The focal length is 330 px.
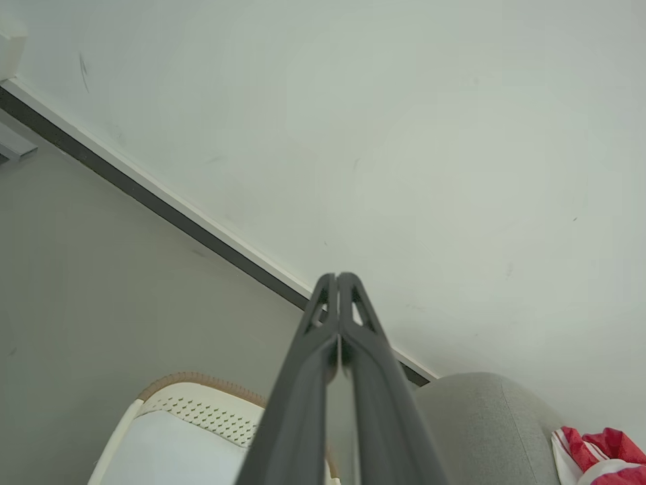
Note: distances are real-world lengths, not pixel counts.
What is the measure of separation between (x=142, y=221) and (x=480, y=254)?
73.9cm

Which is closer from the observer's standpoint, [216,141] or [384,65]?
[384,65]

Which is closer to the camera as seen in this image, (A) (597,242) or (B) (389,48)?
(B) (389,48)

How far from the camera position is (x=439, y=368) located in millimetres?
954

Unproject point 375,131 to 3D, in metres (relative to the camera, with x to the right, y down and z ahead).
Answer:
(0.096, -0.200, 0.602)

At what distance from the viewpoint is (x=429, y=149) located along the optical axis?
610 millimetres

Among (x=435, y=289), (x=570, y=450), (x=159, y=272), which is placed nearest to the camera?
(x=570, y=450)

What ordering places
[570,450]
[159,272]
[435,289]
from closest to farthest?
1. [570,450]
2. [159,272]
3. [435,289]

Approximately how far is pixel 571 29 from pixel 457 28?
175 mm

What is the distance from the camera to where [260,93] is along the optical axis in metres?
0.58

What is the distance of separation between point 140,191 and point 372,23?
552mm

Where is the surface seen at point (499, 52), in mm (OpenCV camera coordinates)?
(280, -302, 517)

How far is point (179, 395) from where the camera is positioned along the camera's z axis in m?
0.42

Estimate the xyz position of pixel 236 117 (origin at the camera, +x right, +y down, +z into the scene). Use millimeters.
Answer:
(-157, -228, 611)

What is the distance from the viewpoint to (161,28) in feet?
1.78

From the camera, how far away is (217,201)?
0.71 meters

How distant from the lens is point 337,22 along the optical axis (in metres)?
0.52

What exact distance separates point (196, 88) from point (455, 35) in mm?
438

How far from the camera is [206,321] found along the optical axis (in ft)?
2.15

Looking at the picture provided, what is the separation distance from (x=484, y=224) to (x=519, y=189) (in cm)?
9.5

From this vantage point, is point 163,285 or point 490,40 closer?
point 490,40

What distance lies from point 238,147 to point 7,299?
433 millimetres

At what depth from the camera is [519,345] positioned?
870mm
